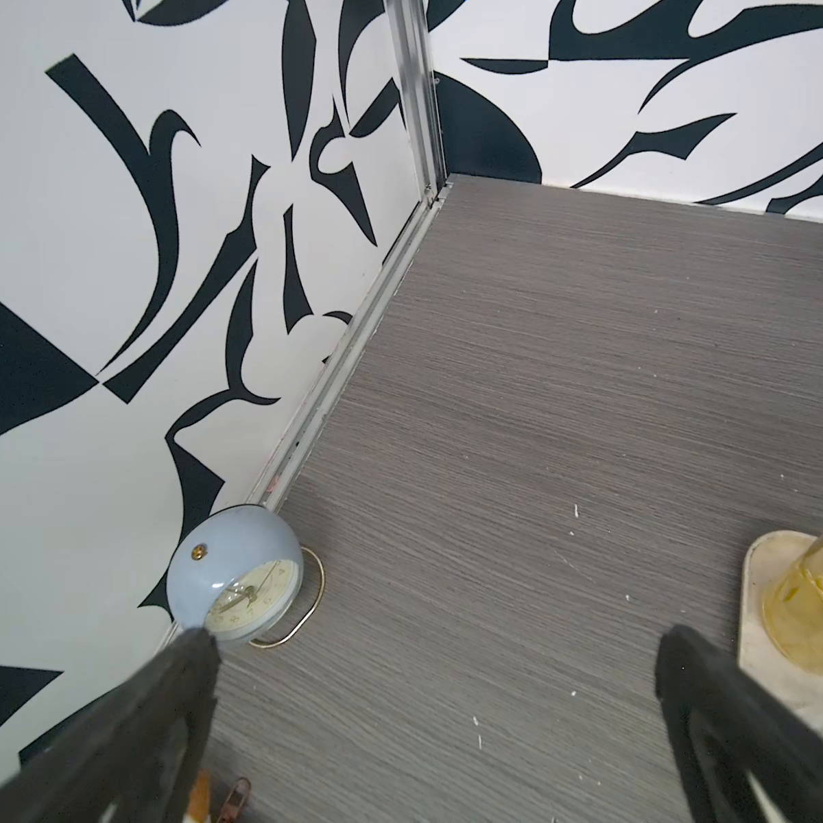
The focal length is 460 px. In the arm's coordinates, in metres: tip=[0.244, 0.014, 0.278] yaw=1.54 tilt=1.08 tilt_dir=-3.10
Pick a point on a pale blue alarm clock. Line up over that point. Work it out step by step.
Pale blue alarm clock: pixel (235, 567)
Spot straight below the gripper: (474, 716)
Error right in the picture ≈ -0.144 m
Error up in the picture ≈ 0.073 m
Picture right, in the arm's axes = (cos(yaw), sin(yaw)) = (cos(1.54), sin(1.54)) = (0.031, 1.000)
Picture up, in the arm's axes = (-sin(yaw), cos(yaw)) = (-1.000, 0.031)
Move = error right · picture right + error up · picture up = -0.144 · (0.031, 1.000) + 0.073 · (-1.000, 0.031) = (-0.077, -0.142) m
Target = tip + move = (0.244, 0.014) + (-0.077, -0.142) = (0.167, -0.128) m
Distance to move = √((-0.077)² + (-0.142)²) = 0.162 m
Lined up before moving (within 0.02 m)? 0.162 ≥ 0.02, so no
